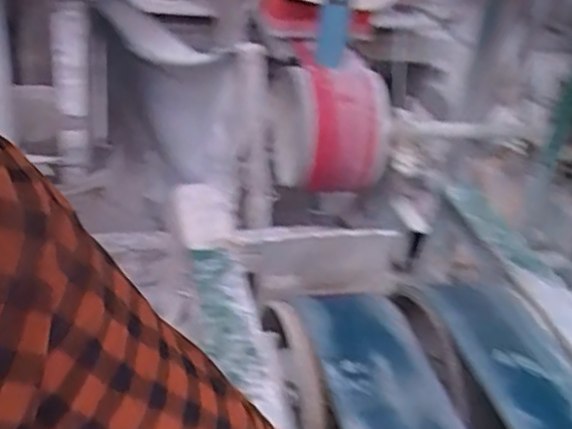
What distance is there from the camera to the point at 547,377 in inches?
27.20

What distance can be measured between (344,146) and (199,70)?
0.494 metres

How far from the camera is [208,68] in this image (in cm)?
160.2

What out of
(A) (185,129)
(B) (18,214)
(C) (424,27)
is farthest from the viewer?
(C) (424,27)

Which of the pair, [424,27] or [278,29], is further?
[424,27]

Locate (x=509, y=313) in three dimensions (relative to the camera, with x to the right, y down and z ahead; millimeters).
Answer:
(270, 119, 792)

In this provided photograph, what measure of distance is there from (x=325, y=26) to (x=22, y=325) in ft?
3.987

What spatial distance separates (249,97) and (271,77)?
0.246 ft

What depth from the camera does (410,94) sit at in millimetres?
2123

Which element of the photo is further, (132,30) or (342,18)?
(132,30)

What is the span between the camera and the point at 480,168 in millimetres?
1398

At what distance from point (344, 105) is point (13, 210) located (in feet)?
3.960

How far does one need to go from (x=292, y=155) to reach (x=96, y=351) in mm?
1350

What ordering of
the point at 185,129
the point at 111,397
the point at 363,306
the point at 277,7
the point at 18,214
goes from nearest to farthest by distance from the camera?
the point at 18,214 < the point at 111,397 < the point at 363,306 < the point at 277,7 < the point at 185,129

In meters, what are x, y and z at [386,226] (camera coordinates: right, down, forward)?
(0.222, 0.027, 1.451)

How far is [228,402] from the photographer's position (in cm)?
25.1

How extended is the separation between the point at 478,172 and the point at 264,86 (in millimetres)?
522

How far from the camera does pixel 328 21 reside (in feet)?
4.253

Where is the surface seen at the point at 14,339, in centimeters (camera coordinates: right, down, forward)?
(-7.2, 3.3, 17.8)

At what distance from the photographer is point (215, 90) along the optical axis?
1584 mm

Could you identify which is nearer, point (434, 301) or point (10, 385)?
point (10, 385)

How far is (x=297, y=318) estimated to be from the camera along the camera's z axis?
2.387ft

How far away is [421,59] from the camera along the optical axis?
2169 mm
